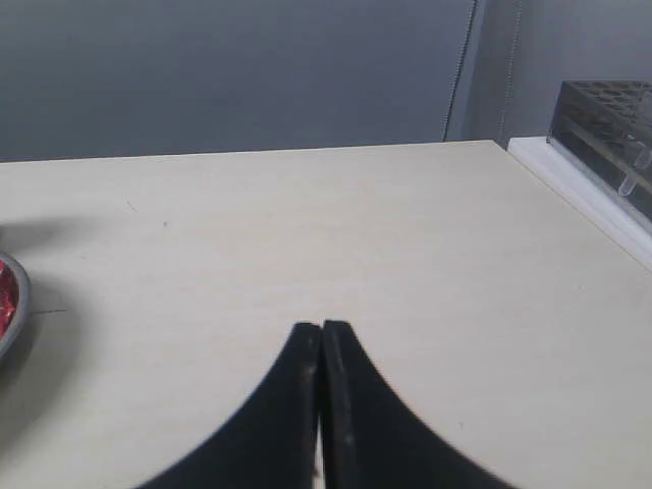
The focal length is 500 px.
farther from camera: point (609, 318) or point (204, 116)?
point (204, 116)
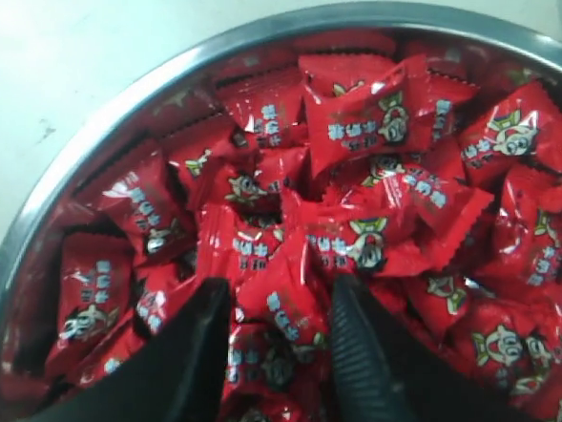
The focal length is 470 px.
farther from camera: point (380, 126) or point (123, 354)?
point (123, 354)
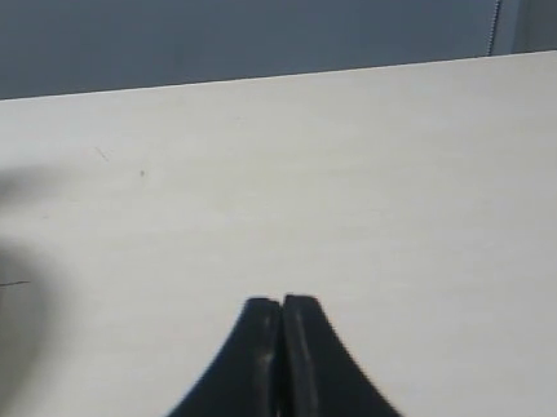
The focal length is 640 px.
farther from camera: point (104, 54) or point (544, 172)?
point (104, 54)
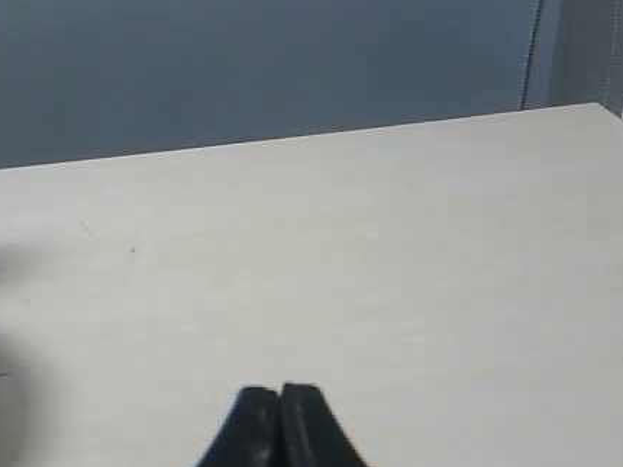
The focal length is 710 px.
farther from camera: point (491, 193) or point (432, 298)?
point (491, 193)
